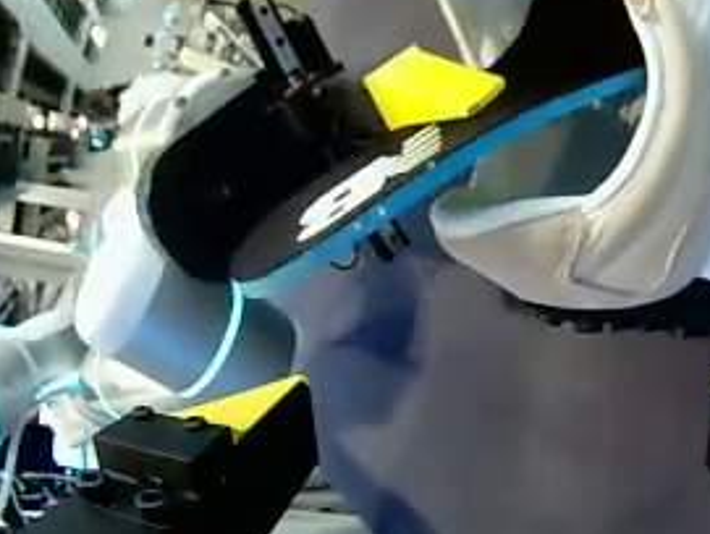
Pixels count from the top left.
Operator: What's the camera's distance to the surface at column 208, row 247? A rough figure will do.
Robot: Around 232 millimeters.
Operator: What's the camera depth reading for the surface at column 648, row 485? A rough figure will do.
Robot: Around 213 millimeters.
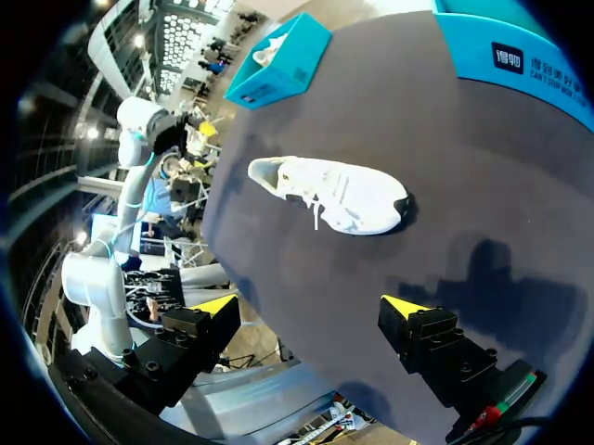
Operator: What's the camera's distance to the surface at column 311, row 166? A rough figure will do.
Robot: Around 291 millimeters.
Operator: What's the camera depth reading for the surface at column 406, row 339? A rough figure will do.
Robot: Around 71 millimeters.
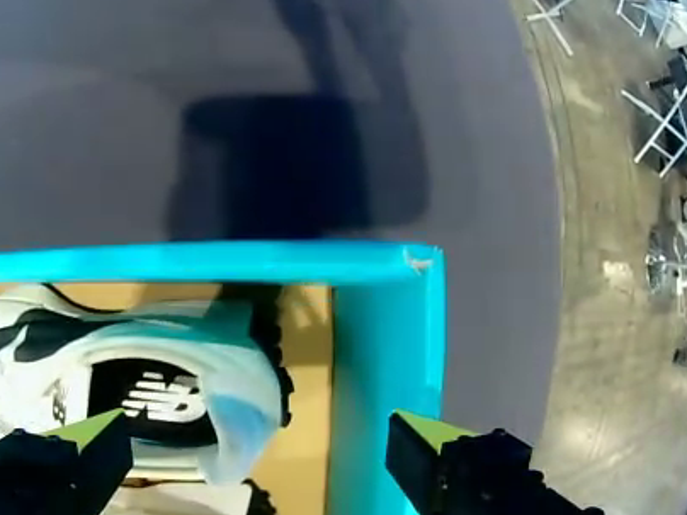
Operator: What's the camera's distance to the surface at column 505, row 262? A rough figure will do.
Robot: Around 292 millimeters.
Operator: What's the camera depth reading for the surface at column 442, row 34? A rough figure will do.
Robot: Around 282 millimeters.
